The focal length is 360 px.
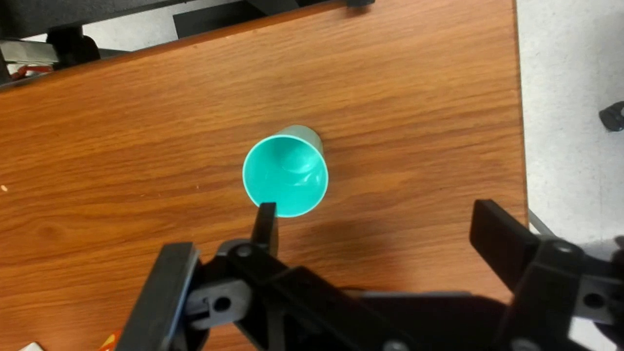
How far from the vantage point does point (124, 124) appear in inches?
10.73

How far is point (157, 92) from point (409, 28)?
183 millimetres

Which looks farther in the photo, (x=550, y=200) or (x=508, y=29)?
(x=550, y=200)

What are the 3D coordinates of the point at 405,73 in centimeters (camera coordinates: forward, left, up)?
(24.1, -6.2, 7.0)

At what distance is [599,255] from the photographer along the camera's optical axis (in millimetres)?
1000

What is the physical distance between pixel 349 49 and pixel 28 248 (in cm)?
32.1

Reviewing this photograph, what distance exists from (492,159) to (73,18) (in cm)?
32.0

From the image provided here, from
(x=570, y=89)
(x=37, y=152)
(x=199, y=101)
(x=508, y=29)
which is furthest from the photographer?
(x=570, y=89)

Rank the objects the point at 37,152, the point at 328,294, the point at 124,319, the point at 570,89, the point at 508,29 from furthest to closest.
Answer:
the point at 570,89 → the point at 124,319 → the point at 37,152 → the point at 508,29 → the point at 328,294

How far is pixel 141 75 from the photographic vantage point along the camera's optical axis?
261 mm

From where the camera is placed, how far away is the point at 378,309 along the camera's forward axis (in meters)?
0.086

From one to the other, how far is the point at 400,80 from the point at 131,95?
19.6 centimetres

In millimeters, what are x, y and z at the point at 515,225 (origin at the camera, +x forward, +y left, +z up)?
(133, -75, -18)

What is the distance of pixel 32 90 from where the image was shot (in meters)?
0.272

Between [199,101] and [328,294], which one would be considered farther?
[199,101]

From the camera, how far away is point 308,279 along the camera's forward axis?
3.67 inches

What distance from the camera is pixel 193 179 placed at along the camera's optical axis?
27.9 centimetres

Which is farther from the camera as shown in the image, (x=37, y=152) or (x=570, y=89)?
(x=570, y=89)

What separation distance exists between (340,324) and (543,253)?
77mm

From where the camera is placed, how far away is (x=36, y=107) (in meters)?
0.275

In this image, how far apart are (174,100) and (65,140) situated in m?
0.097

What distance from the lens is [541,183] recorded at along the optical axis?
96.0cm

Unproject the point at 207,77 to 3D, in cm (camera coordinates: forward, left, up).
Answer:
(25.7, 7.6, 7.1)
